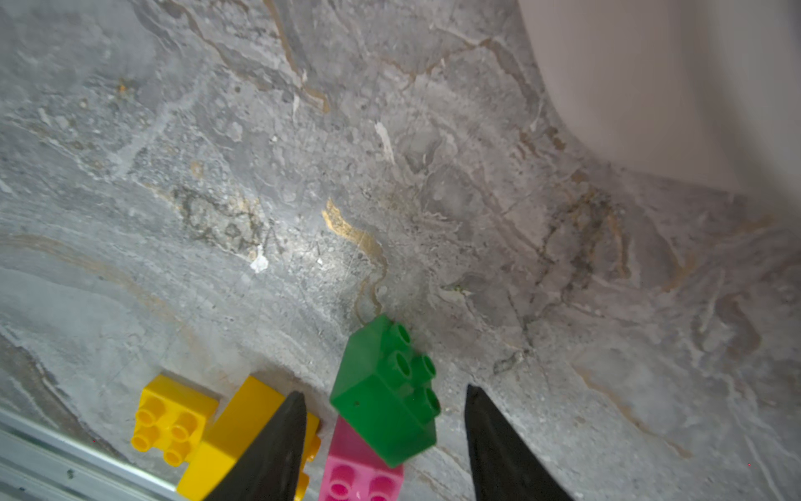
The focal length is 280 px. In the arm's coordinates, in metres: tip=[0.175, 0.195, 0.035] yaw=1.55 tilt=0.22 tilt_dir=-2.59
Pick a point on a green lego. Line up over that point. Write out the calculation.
Green lego: pixel (385, 401)
Where the gripper would land: (378, 405)
Gap right in the picture ≈ 0.003 m
Gap up in the picture ≈ 0.009 m
Picture right, in the arm's axes = (cos(yaw), sin(yaw)) = (cos(1.55), sin(1.55)) = (0.021, 1.000)
Picture up, in the arm's axes = (-sin(yaw), cos(yaw)) = (-1.000, 0.021)
Move = gap right × picture right + gap up × picture up = 0.003 × (0.021, 1.000) + 0.009 × (-1.000, 0.021) = (-0.009, 0.003) m
Goal = tip + move = (0.175, 0.195) + (-0.009, 0.003) = (0.166, 0.198) m
Distance to move = √((-0.009)² + 0.003²) = 0.009 m
Lined up to begin with (within 0.02 m)? 0.009 < 0.02, so yes
